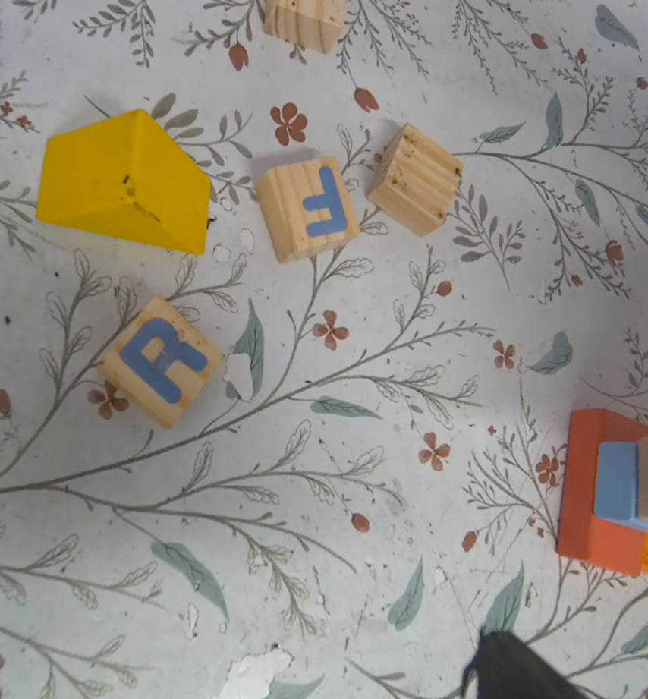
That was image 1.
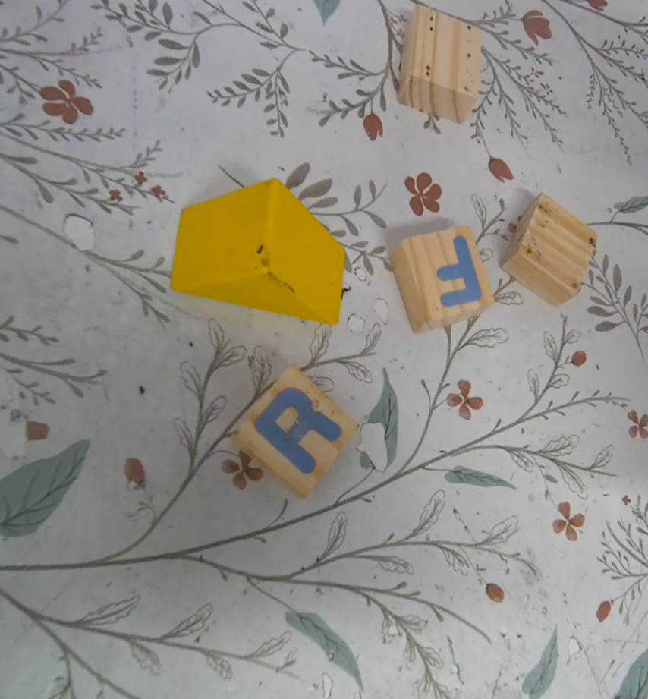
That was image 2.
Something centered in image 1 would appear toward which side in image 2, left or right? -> right
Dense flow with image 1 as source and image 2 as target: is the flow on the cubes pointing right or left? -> right
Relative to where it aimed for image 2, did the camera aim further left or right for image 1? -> right
